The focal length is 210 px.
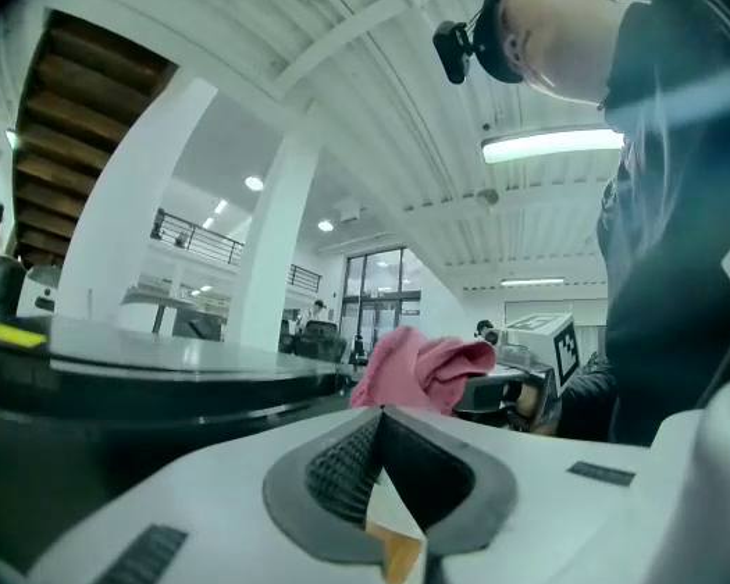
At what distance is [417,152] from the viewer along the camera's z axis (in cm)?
183.9

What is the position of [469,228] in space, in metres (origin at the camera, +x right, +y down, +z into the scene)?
(1.600, -1.001, 2.972)

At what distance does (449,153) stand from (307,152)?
134.9 centimetres

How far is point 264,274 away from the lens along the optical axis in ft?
3.572

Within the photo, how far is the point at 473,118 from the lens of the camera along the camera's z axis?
135.1 centimetres

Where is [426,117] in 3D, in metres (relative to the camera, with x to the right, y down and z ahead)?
(0.489, -1.491, 1.457)

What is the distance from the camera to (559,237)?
2562 mm

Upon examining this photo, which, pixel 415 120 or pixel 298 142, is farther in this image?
pixel 415 120

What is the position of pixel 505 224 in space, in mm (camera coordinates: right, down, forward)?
(2066, -1035, 2680)

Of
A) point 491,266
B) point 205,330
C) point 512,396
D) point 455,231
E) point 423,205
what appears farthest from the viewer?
point 491,266

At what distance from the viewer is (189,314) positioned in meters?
1.107

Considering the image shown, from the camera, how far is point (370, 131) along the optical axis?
1.673 metres

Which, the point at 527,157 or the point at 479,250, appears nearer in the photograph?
the point at 527,157

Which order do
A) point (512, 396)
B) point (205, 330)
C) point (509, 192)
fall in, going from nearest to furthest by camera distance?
point (512, 396) < point (205, 330) < point (509, 192)

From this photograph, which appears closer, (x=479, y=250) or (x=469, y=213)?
(x=469, y=213)

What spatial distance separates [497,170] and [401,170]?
102.8 cm

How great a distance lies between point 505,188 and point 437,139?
3.408 ft

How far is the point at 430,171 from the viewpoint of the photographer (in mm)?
2054

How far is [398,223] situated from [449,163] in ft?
3.126

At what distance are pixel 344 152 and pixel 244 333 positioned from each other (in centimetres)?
167.4

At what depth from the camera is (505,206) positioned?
205.6cm

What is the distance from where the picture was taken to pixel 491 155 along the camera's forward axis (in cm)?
129.0

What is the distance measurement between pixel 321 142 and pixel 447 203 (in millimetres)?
1663
